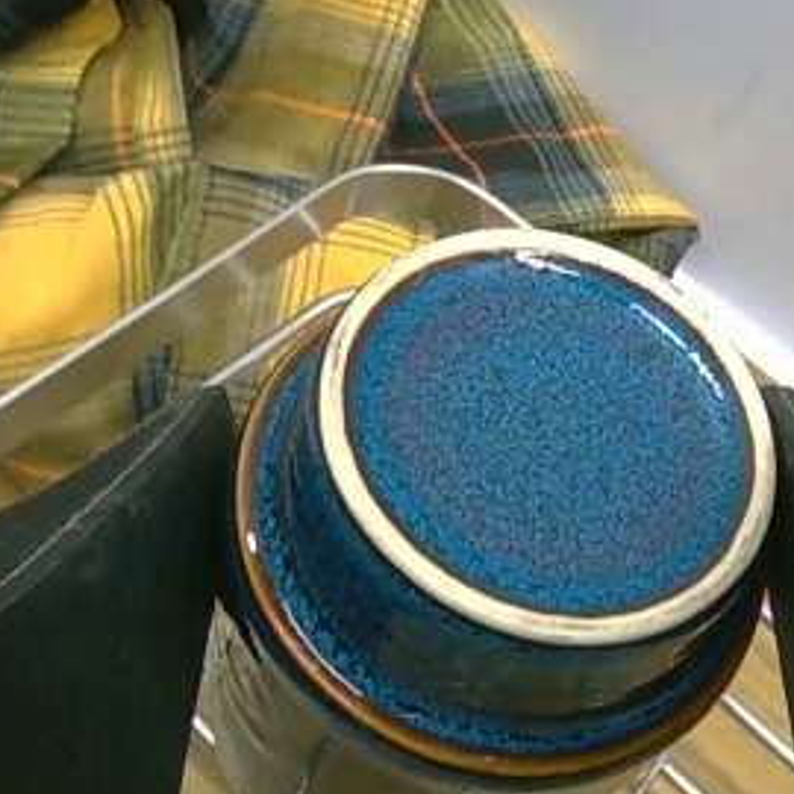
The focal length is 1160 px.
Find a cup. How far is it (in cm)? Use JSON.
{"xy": [504, 495], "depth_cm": 10.9}
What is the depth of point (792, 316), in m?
0.356
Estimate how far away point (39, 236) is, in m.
0.247
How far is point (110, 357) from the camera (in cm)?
24.7
